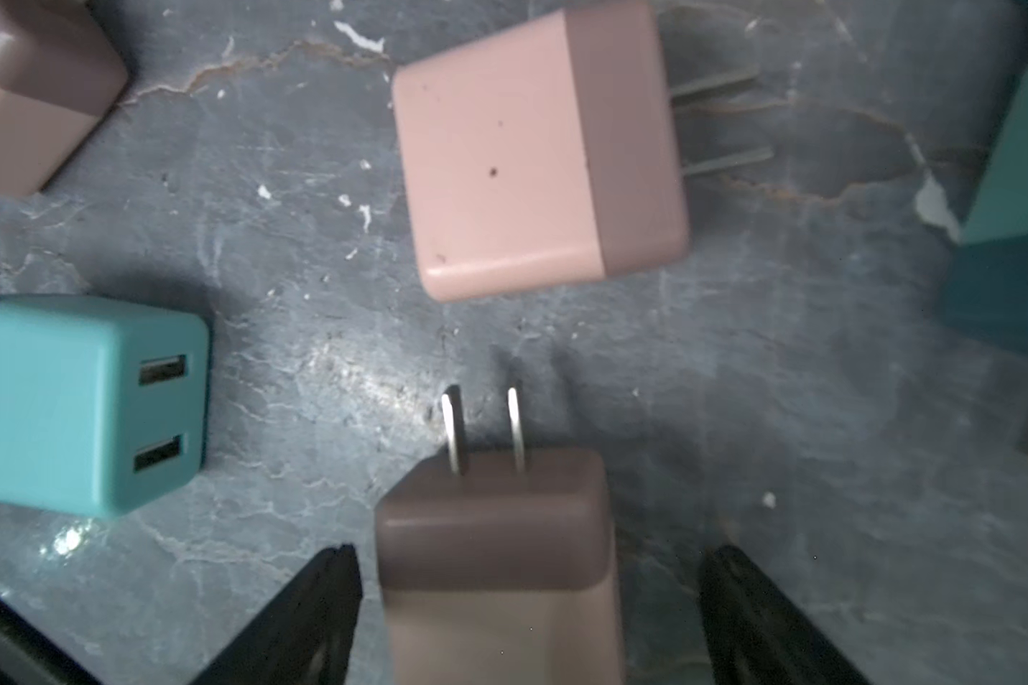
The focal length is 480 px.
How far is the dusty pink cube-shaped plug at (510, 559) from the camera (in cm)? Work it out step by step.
Physical size ≈ 4.2 cm
Edge pixels: (377, 569), (616, 552)
Apparent size = √((616 - 377)² + (569 - 552)²) = 240 px
Distance from the camera = focal length × physical size / apparent size = 480 × 4.2 / 240 = 8.4 cm
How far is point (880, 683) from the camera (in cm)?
9.2
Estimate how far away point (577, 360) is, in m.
0.103
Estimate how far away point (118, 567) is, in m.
0.128
